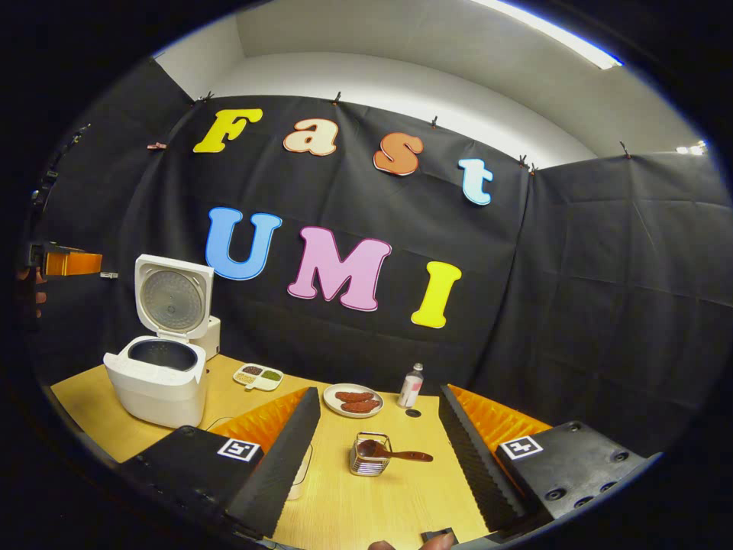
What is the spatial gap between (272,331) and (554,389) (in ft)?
3.726

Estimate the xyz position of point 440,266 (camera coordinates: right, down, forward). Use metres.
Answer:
(0.313, -0.039, 1.000)

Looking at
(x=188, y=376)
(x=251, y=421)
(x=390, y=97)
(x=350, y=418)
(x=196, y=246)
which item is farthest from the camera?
(x=390, y=97)

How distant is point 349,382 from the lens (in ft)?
3.092

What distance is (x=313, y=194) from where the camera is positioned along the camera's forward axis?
92.6cm

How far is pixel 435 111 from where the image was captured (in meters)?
1.115

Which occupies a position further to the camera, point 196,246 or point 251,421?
point 196,246

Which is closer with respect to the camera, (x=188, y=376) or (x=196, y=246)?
(x=188, y=376)

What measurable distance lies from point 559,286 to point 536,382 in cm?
45.5

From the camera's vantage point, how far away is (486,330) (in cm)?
103.2

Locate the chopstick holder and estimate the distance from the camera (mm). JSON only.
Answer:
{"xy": [369, 456], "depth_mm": 369}

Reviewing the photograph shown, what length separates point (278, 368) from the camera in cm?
90.7

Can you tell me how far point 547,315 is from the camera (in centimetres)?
79.4

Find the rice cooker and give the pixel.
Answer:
(156, 378)

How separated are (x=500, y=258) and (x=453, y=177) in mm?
496

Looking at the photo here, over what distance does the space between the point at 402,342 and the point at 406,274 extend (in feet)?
1.049

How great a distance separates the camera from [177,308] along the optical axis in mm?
511

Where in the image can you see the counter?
(95,415)

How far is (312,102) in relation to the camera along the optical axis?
0.919m

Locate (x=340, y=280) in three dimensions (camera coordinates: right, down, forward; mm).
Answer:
(-101, 25, 940)
